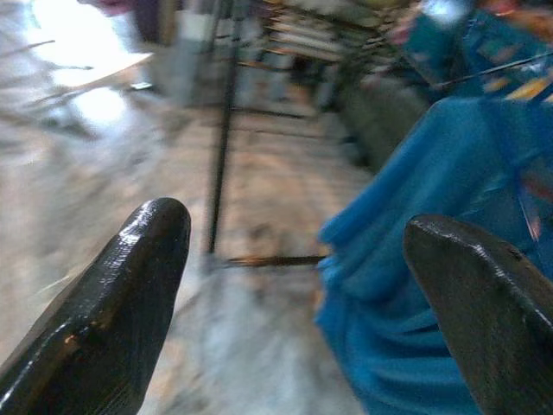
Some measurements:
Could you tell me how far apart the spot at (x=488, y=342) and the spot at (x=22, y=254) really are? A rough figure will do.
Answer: 99 centimetres
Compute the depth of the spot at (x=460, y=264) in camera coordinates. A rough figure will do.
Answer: 8 centimetres
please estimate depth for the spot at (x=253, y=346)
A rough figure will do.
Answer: 84 centimetres
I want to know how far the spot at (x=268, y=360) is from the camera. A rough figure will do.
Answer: 83 centimetres
